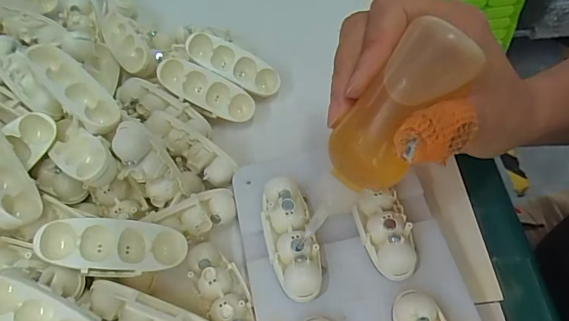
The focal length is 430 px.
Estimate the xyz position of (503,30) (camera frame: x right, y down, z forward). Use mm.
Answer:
(569, -336, 1109)

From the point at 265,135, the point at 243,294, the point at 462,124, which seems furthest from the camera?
the point at 265,135

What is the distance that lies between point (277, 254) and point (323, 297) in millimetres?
30

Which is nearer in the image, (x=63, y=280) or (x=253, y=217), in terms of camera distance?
(x=63, y=280)

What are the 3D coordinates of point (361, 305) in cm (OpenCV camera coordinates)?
(3.6, 6.8, 20.0)

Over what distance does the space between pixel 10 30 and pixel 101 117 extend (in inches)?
4.71

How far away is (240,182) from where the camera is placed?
0.241 metres

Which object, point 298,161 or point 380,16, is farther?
point 298,161

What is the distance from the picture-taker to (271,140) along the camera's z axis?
276 mm

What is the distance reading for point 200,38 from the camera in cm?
27.9

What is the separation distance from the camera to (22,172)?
0.694 feet

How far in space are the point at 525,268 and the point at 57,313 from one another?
0.225 metres

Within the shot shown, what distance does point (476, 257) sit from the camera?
0.742 feet

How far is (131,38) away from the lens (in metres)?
0.287

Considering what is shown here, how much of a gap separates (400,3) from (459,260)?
0.134m

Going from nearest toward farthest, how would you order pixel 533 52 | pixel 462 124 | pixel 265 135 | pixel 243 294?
1. pixel 462 124
2. pixel 243 294
3. pixel 265 135
4. pixel 533 52

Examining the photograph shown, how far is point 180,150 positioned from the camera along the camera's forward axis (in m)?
0.252

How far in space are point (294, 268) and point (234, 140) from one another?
0.350 feet

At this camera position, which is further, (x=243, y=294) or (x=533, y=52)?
(x=533, y=52)

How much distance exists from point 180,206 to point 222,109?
7.6 centimetres

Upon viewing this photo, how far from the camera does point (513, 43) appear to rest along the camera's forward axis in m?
1.193

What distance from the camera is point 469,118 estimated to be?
0.163 m

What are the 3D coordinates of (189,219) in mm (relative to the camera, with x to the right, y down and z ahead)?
(-50, 31, 227)
